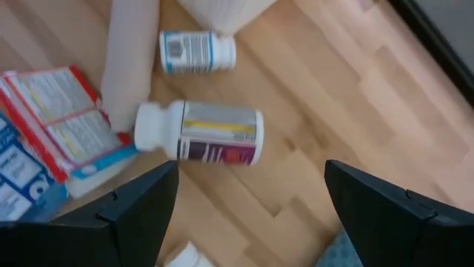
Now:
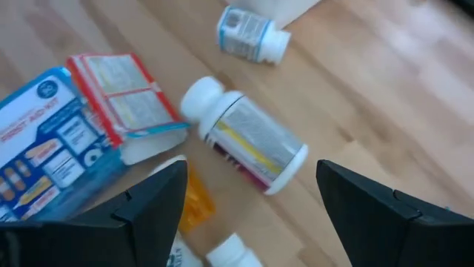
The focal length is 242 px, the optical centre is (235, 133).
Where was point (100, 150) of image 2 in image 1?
[46, 181]
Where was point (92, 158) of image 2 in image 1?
[39, 190]
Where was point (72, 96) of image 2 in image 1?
[4, 123]
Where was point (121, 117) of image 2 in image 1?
[64, 148]
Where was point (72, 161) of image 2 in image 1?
[16, 195]
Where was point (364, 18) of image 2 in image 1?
[316, 22]
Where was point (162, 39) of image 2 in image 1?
[103, 42]
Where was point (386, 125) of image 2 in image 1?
[326, 133]
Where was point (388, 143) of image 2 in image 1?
[326, 149]
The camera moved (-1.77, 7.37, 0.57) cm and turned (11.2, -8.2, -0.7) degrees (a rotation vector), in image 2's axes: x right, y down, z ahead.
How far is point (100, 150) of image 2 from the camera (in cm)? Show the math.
In image 1: (46, 181)
Lens distortion: small
With the camera's turn undone = (46, 181) rotated by (-11.2, 8.2, 0.7) degrees = (87, 223)
Disparity in y = 223 - 150 = 73 px
Pixels from centre = 223 - 133 = 90 px
Depth = (focal length × move down - pixels from centre × move ahead) / disparity = (242 × 7.37 - 90 × 0.57) / 73 = (1783.54 - 51.3) / 73 = 1732.24 / 73 = 23.7 cm
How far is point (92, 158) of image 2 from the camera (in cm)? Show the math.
In image 1: (39, 190)
Lens distortion: small
With the camera's turn undone = (39, 190) rotated by (-11.2, 8.2, 0.7) degrees = (80, 232)
Disparity in y = 232 - 158 = 74 px
Pixels from centre = 232 - 133 = 99 px
Depth = (focal length × move down - pixels from centre × move ahead) / disparity = (242 × 7.37 - 99 × 0.57) / 74 = (1783.54 - 56.43) / 74 = 1727.11 / 74 = 23.3 cm
